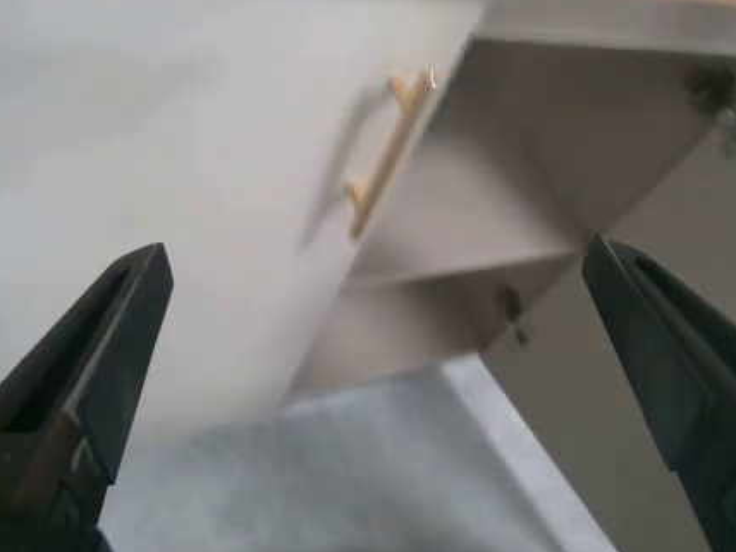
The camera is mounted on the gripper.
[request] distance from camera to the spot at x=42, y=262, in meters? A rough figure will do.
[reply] About 0.32 m from the camera.
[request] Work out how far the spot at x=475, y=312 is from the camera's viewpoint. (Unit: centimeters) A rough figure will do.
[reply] That's 93 cm.
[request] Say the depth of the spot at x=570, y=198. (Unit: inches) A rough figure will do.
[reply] About 30 in.
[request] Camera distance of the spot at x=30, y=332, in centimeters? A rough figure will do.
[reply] Roughly 38 cm.
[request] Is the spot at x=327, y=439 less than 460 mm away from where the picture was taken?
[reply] no
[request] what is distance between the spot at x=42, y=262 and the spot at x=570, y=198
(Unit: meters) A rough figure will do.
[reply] Roughly 0.64 m.
